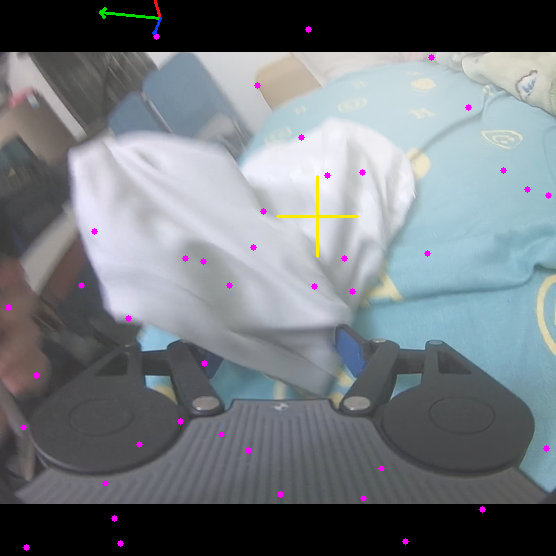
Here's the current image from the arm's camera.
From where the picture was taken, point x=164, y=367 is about 3.4 in away.
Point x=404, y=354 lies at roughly 3.4 in from the camera.
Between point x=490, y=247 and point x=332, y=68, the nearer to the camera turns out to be point x=490, y=247.
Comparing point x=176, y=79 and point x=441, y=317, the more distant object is point x=176, y=79.
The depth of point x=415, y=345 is 6.3 in.
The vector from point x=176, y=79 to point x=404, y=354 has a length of 56.4 in.
